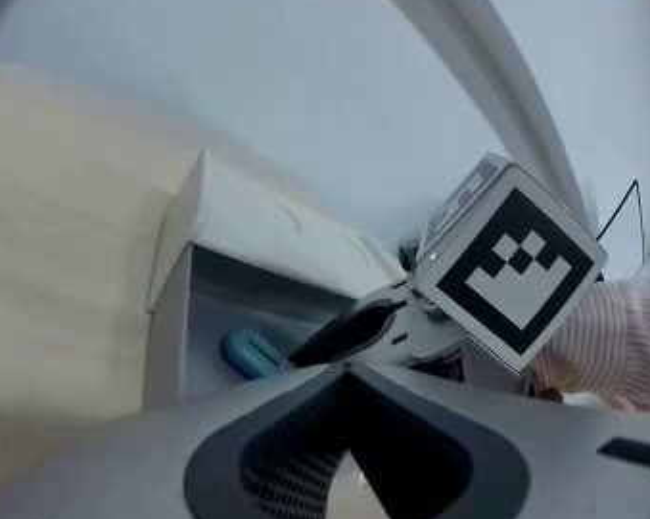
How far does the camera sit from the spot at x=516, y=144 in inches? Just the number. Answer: 38.5
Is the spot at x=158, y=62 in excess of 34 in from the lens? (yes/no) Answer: No
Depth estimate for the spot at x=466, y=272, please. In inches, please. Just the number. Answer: 4.3
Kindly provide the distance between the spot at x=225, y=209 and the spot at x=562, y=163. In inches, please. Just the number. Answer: 55.1
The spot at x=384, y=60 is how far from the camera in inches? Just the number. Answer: 26.9
